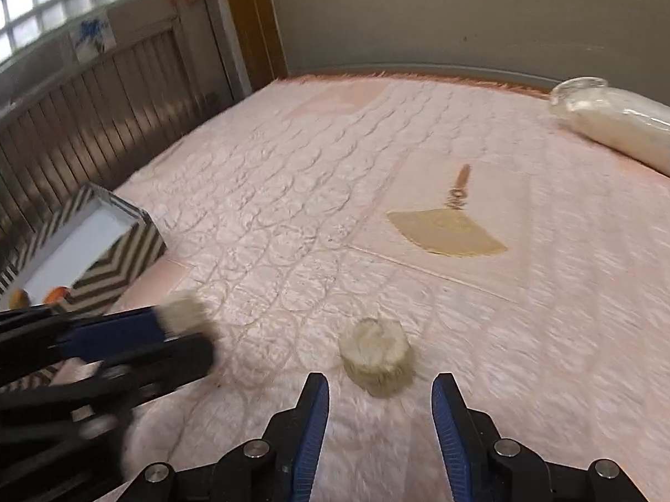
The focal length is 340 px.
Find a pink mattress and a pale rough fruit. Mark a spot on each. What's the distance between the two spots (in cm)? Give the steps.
Pink mattress: at (634, 325), depth: about 13.9 cm
Pale rough fruit: at (376, 353), depth: about 13.2 cm
Gap across the image: about 13.5 cm
Depth gap = 13.9 - 13.2 = 0.7 cm
Distance = sqrt(gap across the image^2 + depth gap^2) = sqrt(13.5^2 + 0.7^2) = 13.5 cm
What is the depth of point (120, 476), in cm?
6.2
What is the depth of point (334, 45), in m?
0.562
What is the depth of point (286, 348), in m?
0.158
